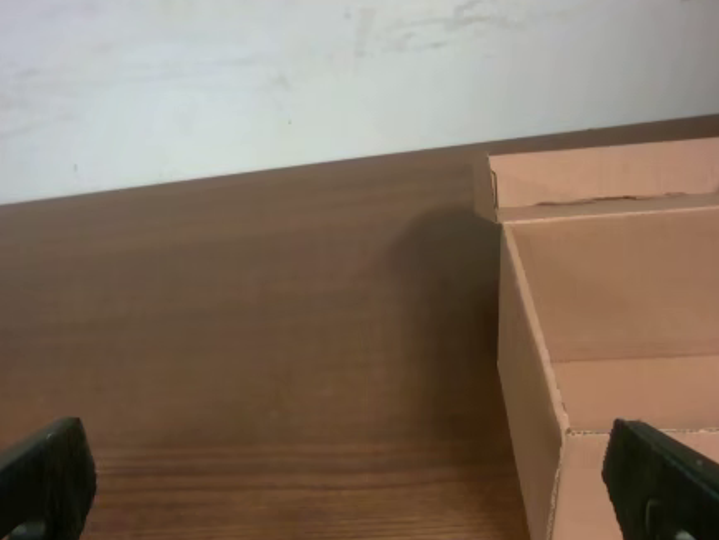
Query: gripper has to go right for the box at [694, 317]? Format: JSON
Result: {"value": true}
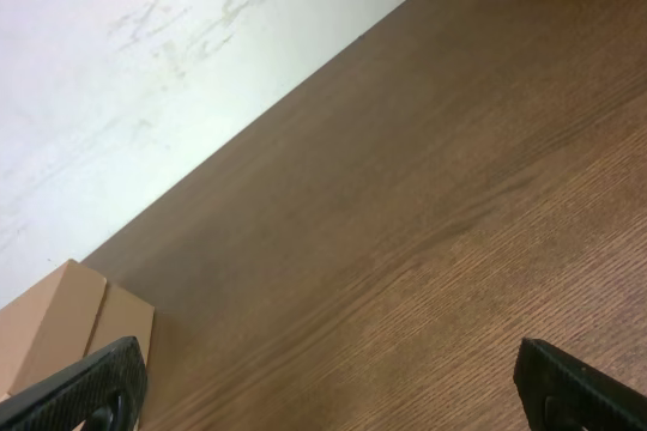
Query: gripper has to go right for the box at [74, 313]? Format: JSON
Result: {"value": false}
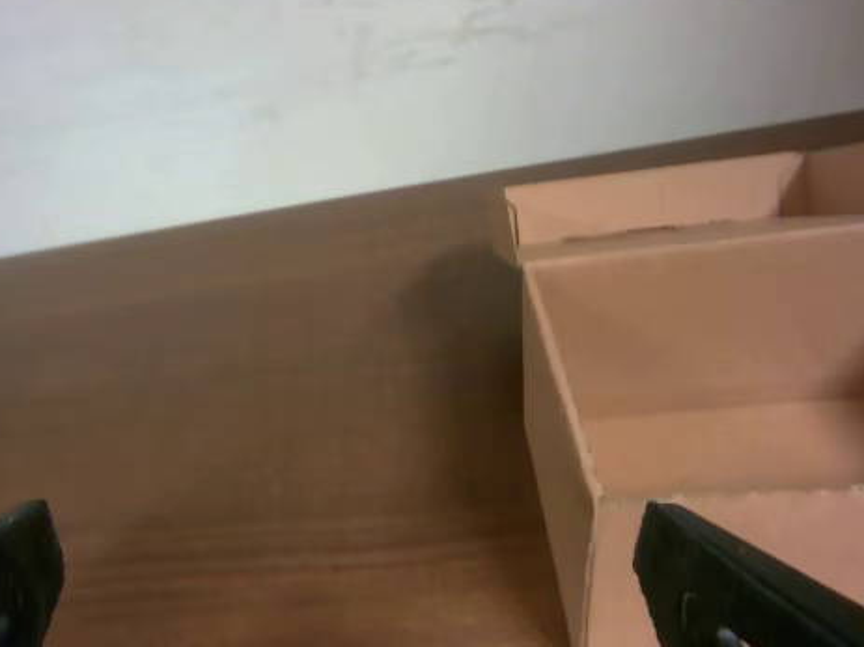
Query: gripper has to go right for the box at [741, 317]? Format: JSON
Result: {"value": true}
